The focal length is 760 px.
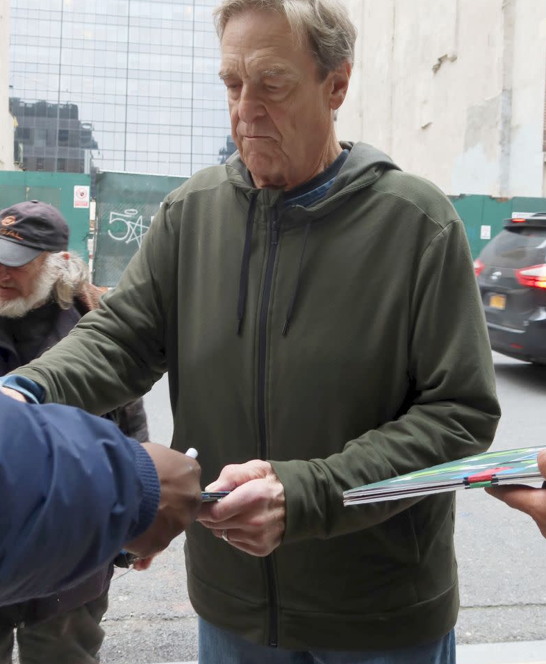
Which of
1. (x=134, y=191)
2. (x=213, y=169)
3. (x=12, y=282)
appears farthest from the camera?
(x=134, y=191)

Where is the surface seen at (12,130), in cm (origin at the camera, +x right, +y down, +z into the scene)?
(-1042, -806, 3027)

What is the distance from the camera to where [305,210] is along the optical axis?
1773mm

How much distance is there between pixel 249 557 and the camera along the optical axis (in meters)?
1.81

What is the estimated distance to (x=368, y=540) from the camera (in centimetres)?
175

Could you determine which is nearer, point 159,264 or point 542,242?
point 159,264

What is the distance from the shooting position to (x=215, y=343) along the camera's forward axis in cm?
182

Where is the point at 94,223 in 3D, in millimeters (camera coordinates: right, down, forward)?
(-3222, -1953, 13732)

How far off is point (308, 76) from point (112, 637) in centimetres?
289

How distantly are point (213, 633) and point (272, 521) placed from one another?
0.59 meters

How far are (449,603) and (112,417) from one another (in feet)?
4.90

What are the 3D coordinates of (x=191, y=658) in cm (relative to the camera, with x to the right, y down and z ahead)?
(-37, 149, 348)

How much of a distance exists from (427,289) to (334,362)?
26 cm

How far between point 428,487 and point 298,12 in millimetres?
1087

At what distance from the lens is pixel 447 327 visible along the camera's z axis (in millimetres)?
1684

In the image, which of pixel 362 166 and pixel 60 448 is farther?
pixel 362 166

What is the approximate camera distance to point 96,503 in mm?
1064

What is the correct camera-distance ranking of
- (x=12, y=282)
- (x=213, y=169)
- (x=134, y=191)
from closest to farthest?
(x=213, y=169) → (x=12, y=282) → (x=134, y=191)

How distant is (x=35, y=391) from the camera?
1.67 meters

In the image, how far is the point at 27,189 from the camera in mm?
14445

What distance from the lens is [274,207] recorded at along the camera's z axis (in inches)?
72.0

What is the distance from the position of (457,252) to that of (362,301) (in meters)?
0.24

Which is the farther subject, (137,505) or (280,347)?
(280,347)
